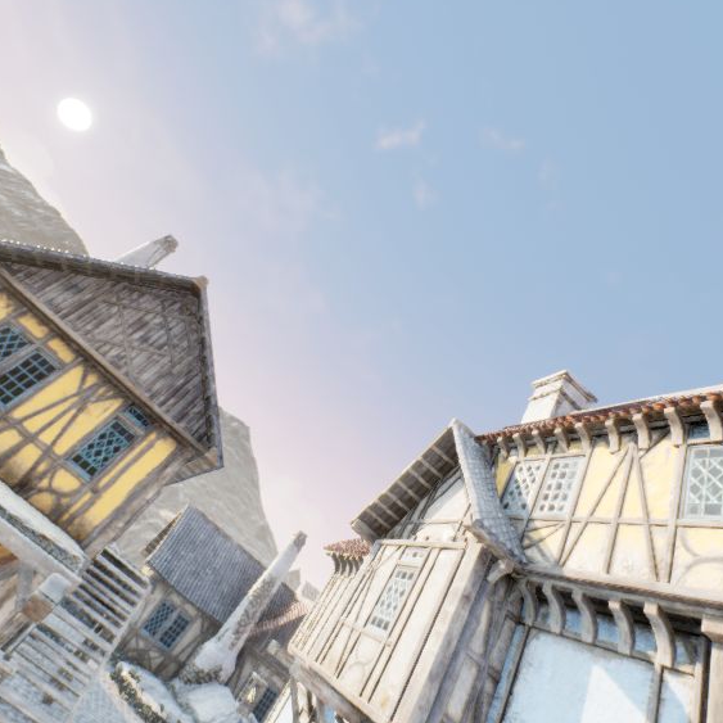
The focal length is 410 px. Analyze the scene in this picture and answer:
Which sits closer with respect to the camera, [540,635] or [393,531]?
[540,635]

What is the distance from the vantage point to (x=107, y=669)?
14962 mm

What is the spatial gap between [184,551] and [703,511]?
66.7 feet

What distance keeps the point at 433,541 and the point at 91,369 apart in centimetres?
853

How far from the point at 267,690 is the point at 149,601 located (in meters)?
10.8

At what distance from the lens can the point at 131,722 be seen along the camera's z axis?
1266 centimetres

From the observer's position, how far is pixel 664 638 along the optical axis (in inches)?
204

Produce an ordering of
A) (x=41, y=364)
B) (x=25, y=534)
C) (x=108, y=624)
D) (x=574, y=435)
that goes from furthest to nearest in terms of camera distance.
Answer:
(x=108, y=624), (x=41, y=364), (x=574, y=435), (x=25, y=534)

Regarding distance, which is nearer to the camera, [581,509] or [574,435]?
[581,509]

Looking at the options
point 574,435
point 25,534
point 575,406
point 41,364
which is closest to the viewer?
point 25,534

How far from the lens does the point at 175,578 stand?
60.1 feet

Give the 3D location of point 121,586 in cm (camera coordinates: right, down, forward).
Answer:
(-638, 598, 1104)

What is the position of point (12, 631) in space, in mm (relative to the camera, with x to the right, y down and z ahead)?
(-4074, 3146, 4849)

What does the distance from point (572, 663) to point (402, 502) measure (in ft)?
17.3

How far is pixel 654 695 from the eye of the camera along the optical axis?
4992mm

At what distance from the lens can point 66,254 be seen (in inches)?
357

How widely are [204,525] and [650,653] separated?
20.5m

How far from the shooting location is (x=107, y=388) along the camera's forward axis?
9562mm

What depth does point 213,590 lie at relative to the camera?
19419 mm

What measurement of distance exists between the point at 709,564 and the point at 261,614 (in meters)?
18.9

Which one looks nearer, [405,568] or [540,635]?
[540,635]

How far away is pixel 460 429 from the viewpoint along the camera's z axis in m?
10.4

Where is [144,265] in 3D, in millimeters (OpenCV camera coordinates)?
(-8304, -3695, 15672)
